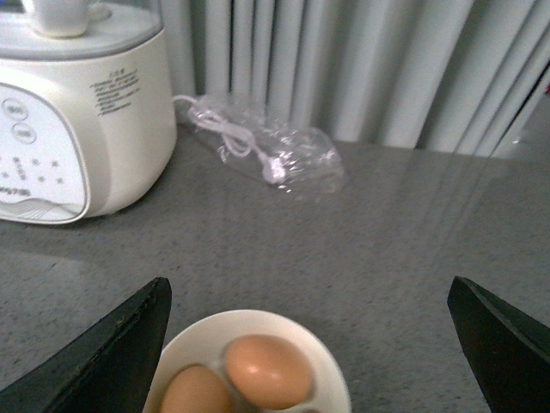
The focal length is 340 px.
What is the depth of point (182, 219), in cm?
37.4
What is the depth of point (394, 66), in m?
0.51
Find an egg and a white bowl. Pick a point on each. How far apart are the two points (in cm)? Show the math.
Egg: at (268, 369), depth ≈ 21.1 cm
White bowl: at (201, 343), depth ≈ 22.1 cm
Difference across the image ≈ 4.5 cm
Depth difference = 22.1 − 21.1 = 1.0 cm
Distance = √(difference across the image² + depth difference²) = √(4.5² + 1.0²) = 4.6 cm
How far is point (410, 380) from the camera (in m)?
0.26
